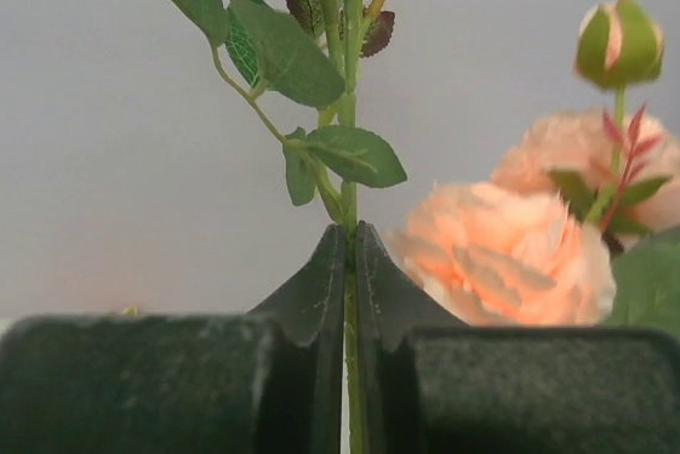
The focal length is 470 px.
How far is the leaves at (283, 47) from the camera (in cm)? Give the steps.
True size ≈ 1.5 cm
Edge pixels: (260, 67), (304, 31)
Apparent size = √((304 - 260)² + (67 - 31)²) = 57 px
Distance from the camera = focal length × true size / apparent size = 470 × 1.5 / 57 = 12.4 cm
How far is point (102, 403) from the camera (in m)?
0.030
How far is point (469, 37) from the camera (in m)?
0.448
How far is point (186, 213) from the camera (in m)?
0.527
